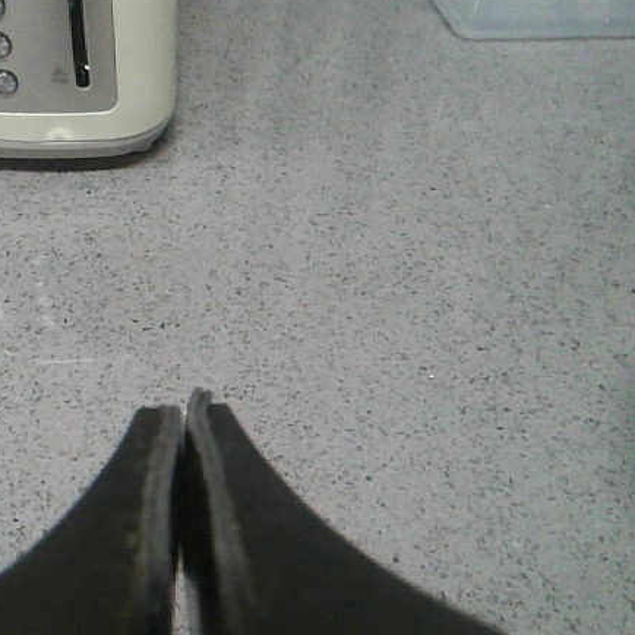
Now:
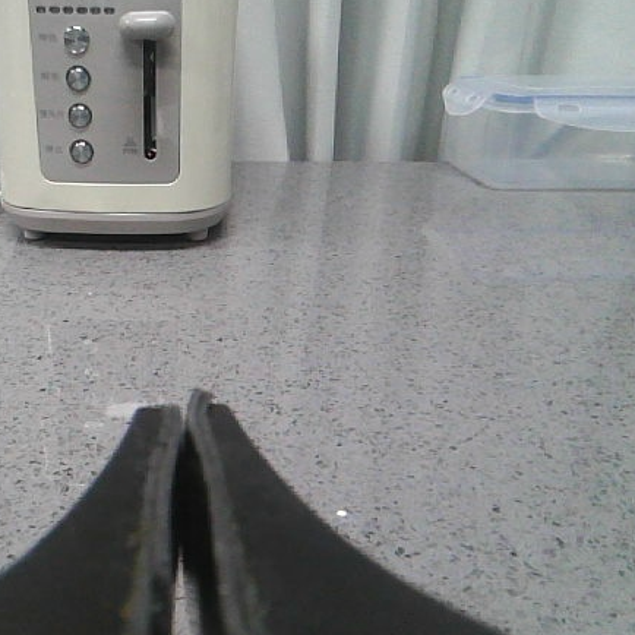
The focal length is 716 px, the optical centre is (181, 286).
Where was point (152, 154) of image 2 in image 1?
[86, 82]
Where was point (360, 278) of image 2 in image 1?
[307, 215]
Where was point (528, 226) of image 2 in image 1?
[490, 110]
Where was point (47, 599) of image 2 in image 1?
on the gripper
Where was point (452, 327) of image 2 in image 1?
[389, 295]
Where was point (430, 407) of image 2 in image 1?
[355, 422]
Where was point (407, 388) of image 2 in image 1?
[336, 395]
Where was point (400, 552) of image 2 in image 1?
hidden
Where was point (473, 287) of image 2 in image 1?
[418, 226]
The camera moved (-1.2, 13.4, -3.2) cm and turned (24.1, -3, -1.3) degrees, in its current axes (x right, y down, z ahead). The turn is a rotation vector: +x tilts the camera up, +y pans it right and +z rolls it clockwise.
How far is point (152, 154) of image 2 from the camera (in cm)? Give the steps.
In image 1: (86, 82)
Lens distortion: small
With the camera's turn undone = (86, 82) rotated by (-24.1, 3, 1.3) degrees = (128, 388)
Shift in y = 388 - 154 = 234 px
Pixels from centre = 388 - 286 = 102 px
Depth = (focal length * move down - pixels from centre * move ahead) / shift = (716 * 13.4 - 102 * (-3.2)) / 234 = (9594.4 - (-326.4)) / 234 = 9920.8 / 234 = 42.4 cm
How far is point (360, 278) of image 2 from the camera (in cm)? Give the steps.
In image 1: (307, 215)
Lens distortion: small
With the camera's turn undone = (307, 215) rotated by (-24.1, 3, 1.3) degrees = (352, 529)
Shift in y = 529 - 278 = 251 px
Pixels from centre = 529 - 286 = 243 px
Depth = (focal length * move down - pixels from centre * move ahead) / shift = (716 * 13.4 - 243 * (-3.2)) / 251 = (9594.4 - (-777.6)) / 251 = 10372 / 251 = 41.3 cm
